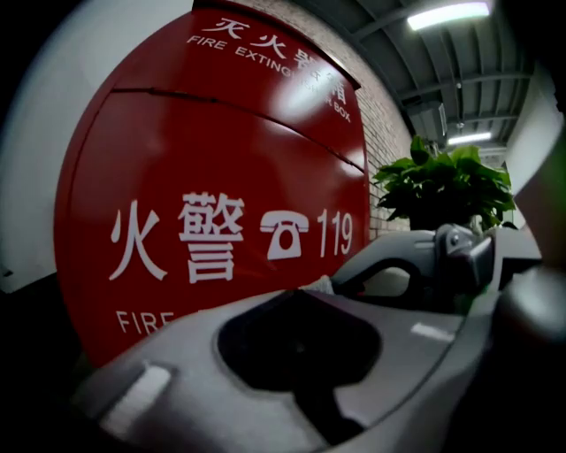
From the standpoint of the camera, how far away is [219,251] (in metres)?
0.080

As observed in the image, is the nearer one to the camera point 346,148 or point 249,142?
point 249,142

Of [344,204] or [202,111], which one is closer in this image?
[202,111]

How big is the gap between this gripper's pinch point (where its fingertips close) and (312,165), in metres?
0.113

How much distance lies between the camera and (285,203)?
0.353ft

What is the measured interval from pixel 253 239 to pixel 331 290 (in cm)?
8.0

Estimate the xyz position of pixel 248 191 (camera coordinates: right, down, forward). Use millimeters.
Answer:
(-29, -23, 90)

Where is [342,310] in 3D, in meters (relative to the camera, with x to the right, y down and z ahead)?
(0.030, 0.049, 0.066)

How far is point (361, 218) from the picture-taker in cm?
17.8

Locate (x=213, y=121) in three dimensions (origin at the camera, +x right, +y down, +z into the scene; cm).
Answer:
(-5.3, -7.2, 7.2)

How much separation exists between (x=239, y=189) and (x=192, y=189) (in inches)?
1.19

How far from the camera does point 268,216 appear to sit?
0.100 m

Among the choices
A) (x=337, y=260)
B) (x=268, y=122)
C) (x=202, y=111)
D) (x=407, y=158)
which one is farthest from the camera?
(x=407, y=158)

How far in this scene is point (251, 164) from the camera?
90mm

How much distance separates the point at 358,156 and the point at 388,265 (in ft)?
0.531

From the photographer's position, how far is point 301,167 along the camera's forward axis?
116mm

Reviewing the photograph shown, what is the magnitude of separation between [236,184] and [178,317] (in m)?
0.099

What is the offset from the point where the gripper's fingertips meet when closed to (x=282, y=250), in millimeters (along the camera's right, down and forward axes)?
(-14, -32, -3)

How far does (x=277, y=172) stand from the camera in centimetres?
10.2

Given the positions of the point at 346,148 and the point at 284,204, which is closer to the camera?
the point at 284,204

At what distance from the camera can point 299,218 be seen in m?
0.116

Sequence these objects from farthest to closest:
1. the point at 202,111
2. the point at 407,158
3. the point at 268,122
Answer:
the point at 407,158
the point at 268,122
the point at 202,111

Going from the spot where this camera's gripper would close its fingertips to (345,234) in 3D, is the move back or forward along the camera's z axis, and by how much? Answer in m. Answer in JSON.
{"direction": "forward", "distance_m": 0.047}

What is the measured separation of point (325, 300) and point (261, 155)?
0.117m

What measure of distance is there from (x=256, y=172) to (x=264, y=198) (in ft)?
0.068

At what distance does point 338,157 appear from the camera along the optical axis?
0.147 metres

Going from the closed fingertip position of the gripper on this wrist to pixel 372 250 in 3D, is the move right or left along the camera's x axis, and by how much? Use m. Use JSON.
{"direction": "right", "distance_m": 0.061}
